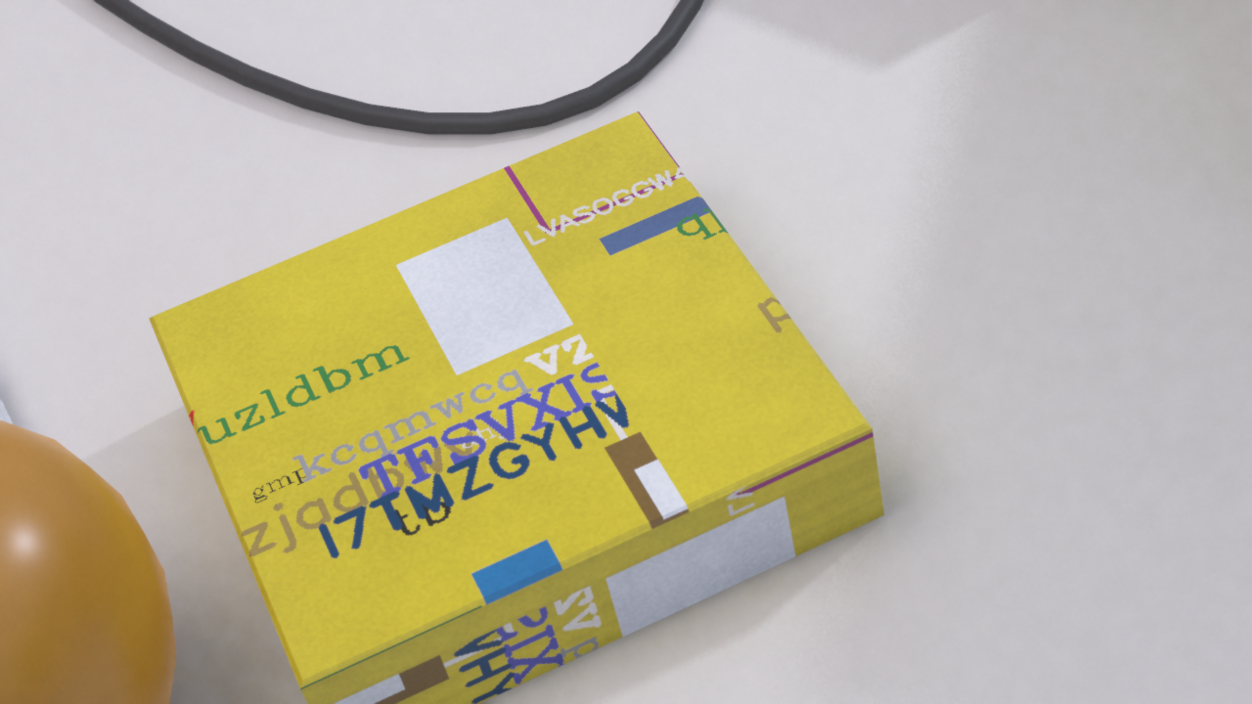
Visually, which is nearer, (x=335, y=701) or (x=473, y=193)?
(x=335, y=701)

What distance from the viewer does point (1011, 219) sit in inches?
14.62

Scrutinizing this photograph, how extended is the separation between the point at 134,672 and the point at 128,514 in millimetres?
25

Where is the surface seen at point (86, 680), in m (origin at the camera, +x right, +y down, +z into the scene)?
(-0.070, 0.043, 0.284)

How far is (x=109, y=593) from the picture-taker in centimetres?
28.9

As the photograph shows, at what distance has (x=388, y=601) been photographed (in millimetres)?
310

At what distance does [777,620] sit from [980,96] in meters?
0.119

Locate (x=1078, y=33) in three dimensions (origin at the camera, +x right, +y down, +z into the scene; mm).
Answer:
(83, -58, 401)

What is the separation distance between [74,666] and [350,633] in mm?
41

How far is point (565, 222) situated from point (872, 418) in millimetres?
59

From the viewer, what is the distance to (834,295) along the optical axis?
0.366m

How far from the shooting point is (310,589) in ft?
1.029

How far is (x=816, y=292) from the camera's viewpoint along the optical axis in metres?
0.367

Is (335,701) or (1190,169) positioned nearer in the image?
(335,701)

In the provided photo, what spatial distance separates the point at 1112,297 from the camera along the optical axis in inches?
13.98

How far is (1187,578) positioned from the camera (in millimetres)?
316

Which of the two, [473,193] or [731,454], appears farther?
[473,193]
